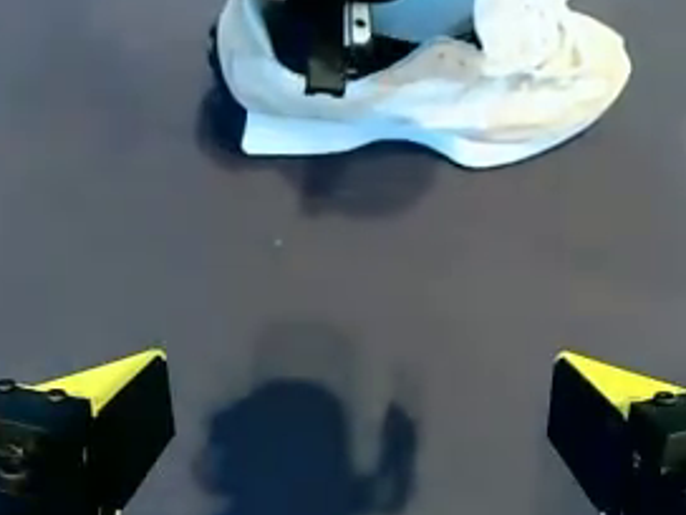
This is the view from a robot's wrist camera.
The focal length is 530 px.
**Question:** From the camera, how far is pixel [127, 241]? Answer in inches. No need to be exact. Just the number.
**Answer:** 13

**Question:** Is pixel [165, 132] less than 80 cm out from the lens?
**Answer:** yes

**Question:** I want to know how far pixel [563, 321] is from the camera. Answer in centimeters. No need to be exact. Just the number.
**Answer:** 34

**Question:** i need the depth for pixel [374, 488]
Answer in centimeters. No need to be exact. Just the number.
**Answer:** 32

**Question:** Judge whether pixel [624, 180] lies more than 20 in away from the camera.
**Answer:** no

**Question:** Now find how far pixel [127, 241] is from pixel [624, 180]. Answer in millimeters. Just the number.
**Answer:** 363

